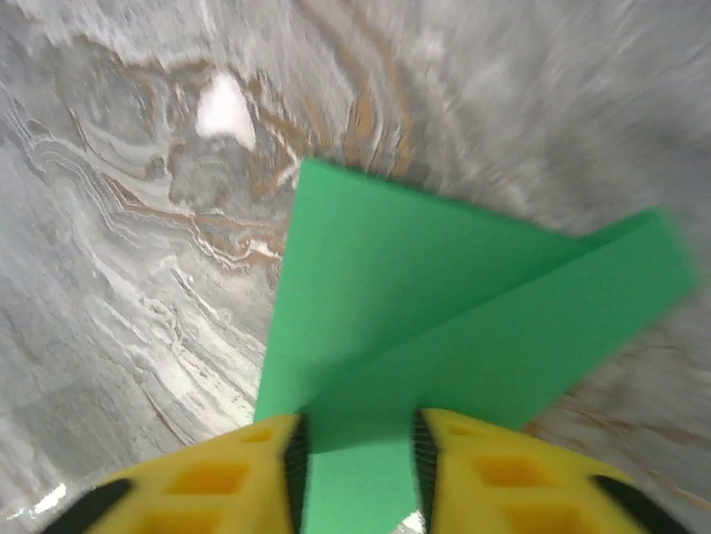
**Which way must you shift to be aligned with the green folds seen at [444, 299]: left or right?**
Right.

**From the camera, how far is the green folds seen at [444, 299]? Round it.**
Around 4 in.

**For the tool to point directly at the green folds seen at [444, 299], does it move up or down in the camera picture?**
Up.

